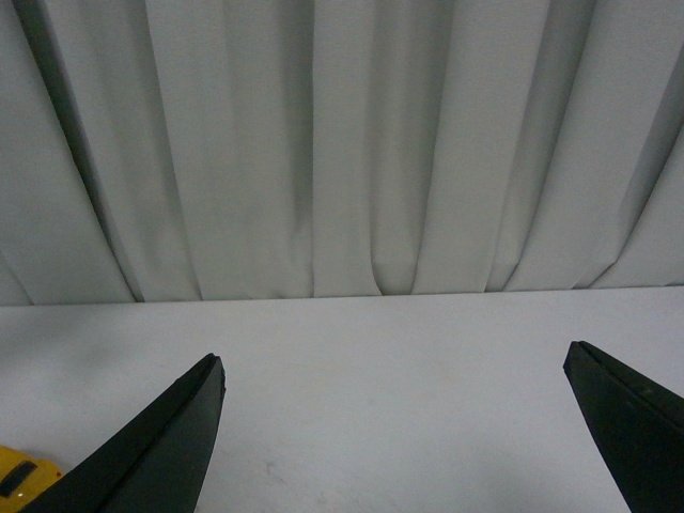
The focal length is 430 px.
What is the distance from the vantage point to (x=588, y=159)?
42.5 centimetres

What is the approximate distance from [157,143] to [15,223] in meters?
0.192

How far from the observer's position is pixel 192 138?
1.330 ft

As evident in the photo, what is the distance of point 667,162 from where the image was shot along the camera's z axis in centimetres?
44.1

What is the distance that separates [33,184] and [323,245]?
1.005 feet

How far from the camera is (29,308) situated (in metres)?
0.531

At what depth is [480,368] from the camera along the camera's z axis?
0.443 meters

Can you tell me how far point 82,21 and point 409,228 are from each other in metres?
0.363

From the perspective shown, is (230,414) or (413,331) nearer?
(230,414)

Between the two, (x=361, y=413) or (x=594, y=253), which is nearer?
(x=361, y=413)

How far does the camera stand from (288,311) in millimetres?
524

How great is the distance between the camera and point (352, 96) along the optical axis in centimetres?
38.8

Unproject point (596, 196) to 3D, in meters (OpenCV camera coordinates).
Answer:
(0.272, -0.070, 0.451)

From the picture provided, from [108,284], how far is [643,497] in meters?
0.558

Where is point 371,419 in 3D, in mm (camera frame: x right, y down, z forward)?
(27, 145, 389)

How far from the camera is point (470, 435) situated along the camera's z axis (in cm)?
37.4

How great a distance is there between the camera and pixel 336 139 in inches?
16.15

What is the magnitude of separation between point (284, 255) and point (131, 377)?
0.679ft

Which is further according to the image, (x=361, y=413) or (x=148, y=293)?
(x=148, y=293)

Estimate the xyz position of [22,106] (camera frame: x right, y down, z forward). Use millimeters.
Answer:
(-295, -144, 389)

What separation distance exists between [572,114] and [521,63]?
3.03 inches
